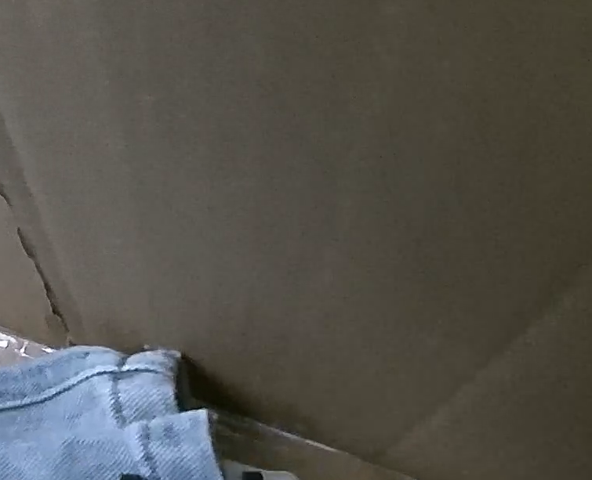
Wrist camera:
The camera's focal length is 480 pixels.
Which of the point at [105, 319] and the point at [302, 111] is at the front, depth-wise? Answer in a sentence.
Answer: Of the point at [105, 319] and the point at [302, 111], the shallower in depth is the point at [302, 111].
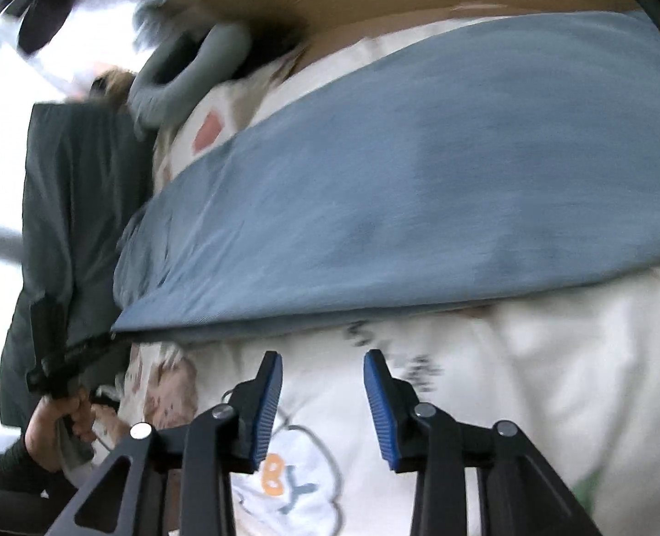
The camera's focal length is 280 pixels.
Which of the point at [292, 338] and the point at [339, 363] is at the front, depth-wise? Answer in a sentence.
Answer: Of the point at [292, 338] and the point at [339, 363], the shallower in depth is the point at [339, 363].
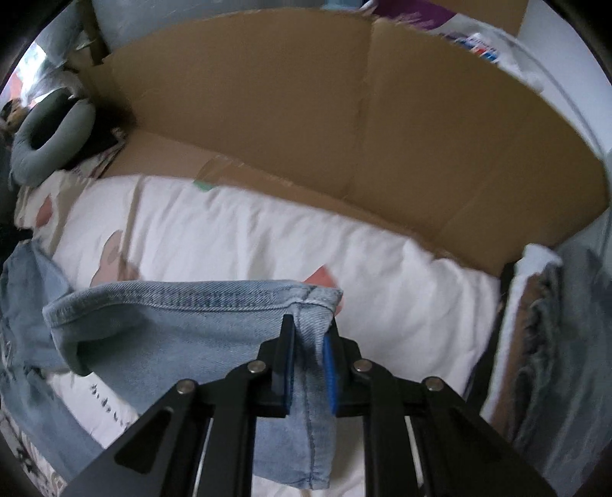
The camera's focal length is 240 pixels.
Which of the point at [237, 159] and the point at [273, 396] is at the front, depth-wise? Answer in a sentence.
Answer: Of the point at [237, 159] and the point at [273, 396], the shallower in depth is the point at [273, 396].
